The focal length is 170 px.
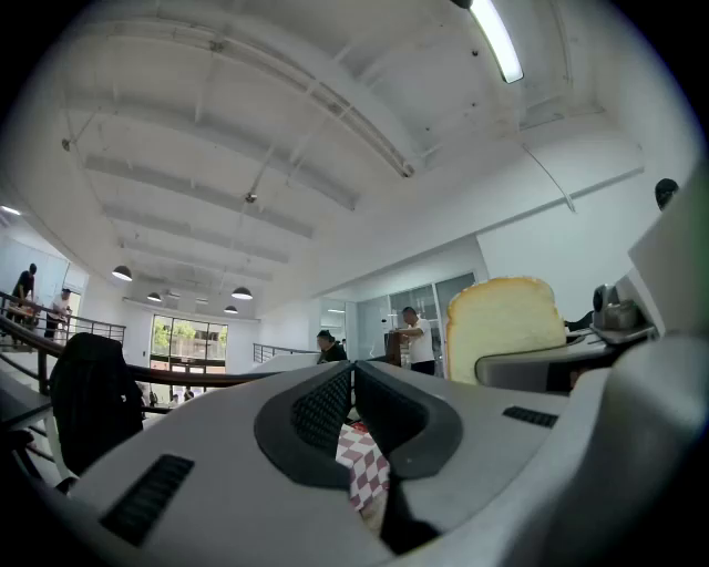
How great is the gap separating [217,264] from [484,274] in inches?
278.13

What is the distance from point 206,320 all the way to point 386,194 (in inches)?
294.65

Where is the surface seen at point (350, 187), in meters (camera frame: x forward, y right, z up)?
(2.685, -0.039, 1.652)

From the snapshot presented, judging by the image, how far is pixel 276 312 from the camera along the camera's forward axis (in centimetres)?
535.3

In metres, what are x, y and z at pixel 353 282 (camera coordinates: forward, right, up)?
(2.743, 0.017, -0.010)

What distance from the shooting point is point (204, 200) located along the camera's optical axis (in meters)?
2.323

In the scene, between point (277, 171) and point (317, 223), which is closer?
point (277, 171)

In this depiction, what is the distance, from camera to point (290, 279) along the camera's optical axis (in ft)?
14.515

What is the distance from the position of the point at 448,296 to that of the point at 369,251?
2.161 metres

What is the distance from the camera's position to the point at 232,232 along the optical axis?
348.2 cm

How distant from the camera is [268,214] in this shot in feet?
10.502

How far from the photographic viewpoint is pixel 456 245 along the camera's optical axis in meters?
1.670

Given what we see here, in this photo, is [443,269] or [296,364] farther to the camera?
[443,269]

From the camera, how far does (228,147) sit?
4.996 feet

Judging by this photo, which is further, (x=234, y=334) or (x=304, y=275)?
(x=234, y=334)

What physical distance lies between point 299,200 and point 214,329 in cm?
639.5

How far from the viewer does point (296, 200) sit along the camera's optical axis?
116.35 inches

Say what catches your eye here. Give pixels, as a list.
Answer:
- bread (504,328)
